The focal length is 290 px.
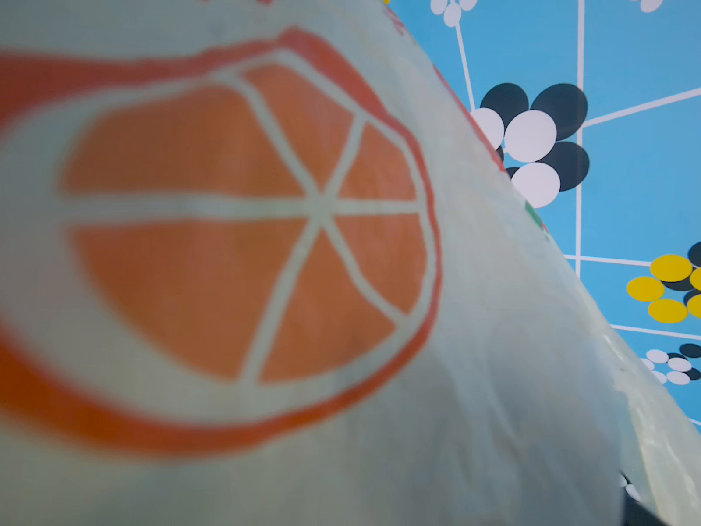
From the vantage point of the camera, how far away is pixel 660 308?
0.324m

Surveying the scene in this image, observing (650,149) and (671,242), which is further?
(671,242)

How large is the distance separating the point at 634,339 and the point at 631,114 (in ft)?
0.869

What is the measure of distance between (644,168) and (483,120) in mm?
170

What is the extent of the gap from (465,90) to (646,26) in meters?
0.162

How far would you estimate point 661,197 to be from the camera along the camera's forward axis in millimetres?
278

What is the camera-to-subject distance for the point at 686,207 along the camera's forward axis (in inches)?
10.59

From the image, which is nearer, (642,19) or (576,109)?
(642,19)

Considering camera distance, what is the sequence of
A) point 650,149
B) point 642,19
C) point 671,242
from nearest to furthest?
point 642,19, point 650,149, point 671,242

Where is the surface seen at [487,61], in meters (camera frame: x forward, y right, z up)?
(0.317, 0.155, 0.214)

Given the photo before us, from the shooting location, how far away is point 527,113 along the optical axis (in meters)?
0.317

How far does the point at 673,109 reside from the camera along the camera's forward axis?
24.5 cm

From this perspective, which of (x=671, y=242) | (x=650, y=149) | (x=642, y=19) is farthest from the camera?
(x=671, y=242)

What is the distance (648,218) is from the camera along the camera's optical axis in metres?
0.293

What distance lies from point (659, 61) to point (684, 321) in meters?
0.270

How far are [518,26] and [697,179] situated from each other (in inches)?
8.78

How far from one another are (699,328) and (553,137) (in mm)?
265

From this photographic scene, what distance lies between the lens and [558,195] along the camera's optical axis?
33.7 cm

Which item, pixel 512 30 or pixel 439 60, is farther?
pixel 439 60

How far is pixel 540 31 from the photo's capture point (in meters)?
0.278

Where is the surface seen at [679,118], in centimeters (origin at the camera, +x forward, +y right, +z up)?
(24.4, 30.1, 12.4)

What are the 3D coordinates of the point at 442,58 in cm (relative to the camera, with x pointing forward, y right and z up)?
(34.3, 11.2, 23.2)

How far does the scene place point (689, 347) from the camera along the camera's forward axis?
0.323 m
